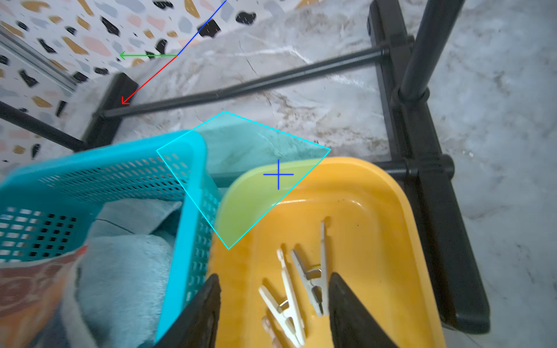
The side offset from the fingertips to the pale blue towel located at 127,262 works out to 148 millimeters to the left.
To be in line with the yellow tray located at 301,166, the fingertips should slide 24 millimeters to the right.
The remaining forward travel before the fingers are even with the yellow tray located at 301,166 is 104 millimeters.
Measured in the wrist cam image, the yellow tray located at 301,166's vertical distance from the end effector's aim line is 12 millimeters up.
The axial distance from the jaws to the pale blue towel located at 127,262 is 73 millimeters.
